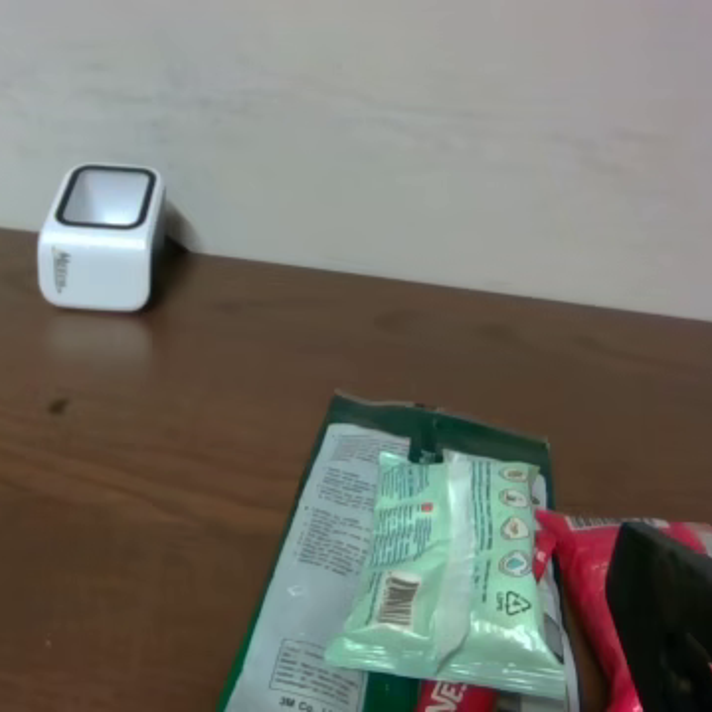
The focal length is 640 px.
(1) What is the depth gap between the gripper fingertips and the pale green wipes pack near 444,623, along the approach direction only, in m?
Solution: 0.109 metres or so.
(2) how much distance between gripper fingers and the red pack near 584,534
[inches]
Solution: It measures 10.3 inches.
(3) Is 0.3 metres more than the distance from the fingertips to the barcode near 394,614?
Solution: yes
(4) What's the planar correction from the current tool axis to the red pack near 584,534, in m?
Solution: Move 0.148 metres right and 0.134 metres down.
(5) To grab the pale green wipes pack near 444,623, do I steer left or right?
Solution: Pretty sure it's right.
